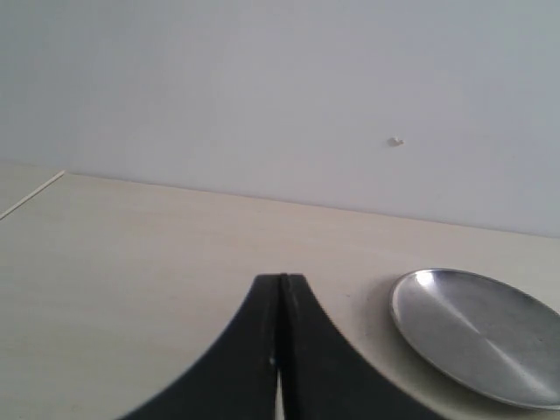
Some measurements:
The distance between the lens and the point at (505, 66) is 61 cm.
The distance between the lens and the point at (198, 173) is 71 cm.
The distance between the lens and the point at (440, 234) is 67 cm.
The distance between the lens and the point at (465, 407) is 37 cm.
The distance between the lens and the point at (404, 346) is 43 cm.
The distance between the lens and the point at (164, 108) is 66 cm.
